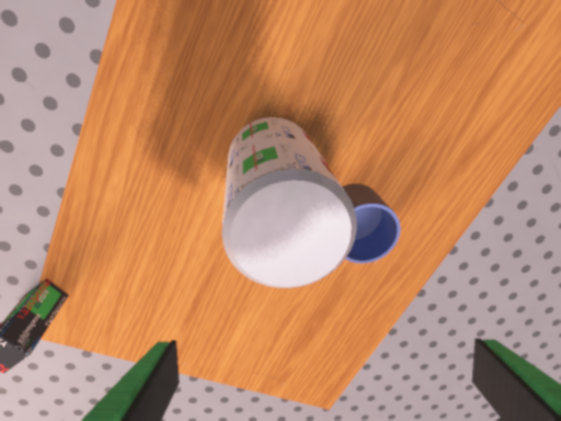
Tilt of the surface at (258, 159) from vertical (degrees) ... 0°
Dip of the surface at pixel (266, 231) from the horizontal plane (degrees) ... 0°
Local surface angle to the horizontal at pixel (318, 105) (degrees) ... 0°
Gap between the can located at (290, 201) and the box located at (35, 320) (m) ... 0.180 meters
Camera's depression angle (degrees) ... 64°
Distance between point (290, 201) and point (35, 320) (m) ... 0.237 meters
